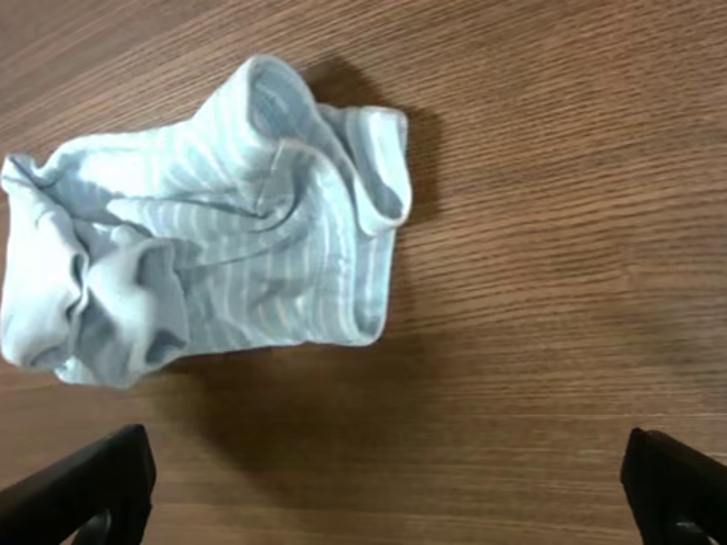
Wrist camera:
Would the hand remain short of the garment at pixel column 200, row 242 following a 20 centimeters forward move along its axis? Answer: Nope.
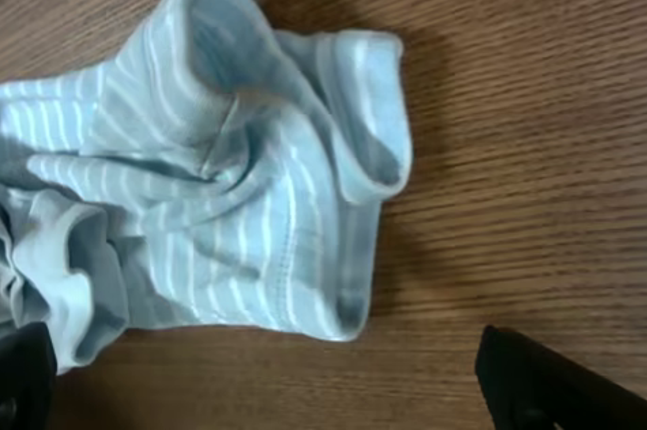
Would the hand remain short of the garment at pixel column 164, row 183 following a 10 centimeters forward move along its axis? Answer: Nope.
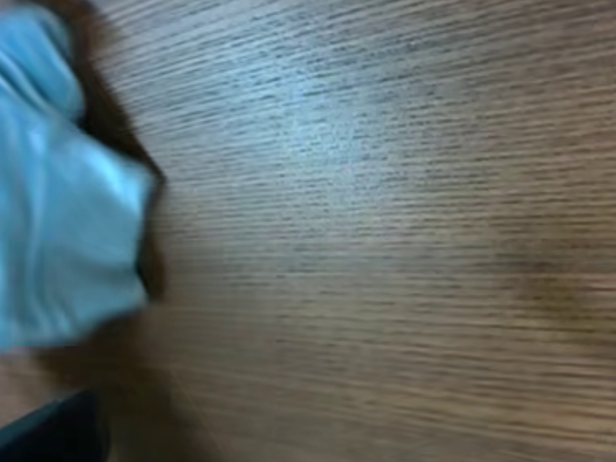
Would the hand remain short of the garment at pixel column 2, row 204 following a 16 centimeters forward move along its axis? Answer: Nope.
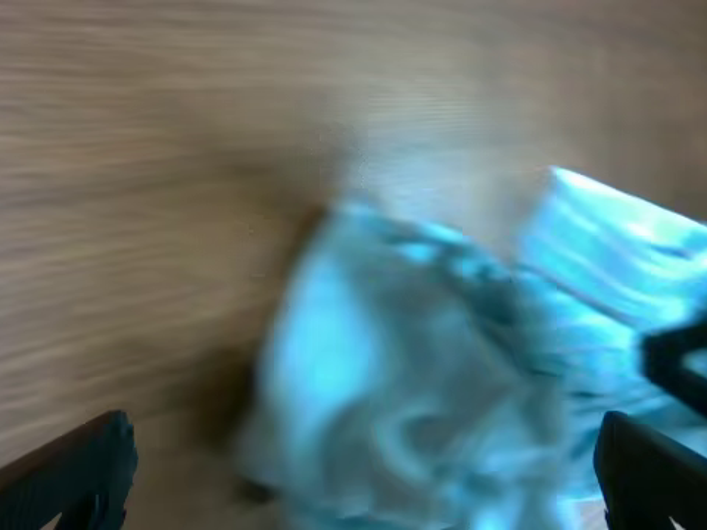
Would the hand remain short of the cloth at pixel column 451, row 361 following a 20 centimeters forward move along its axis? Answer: Nope.
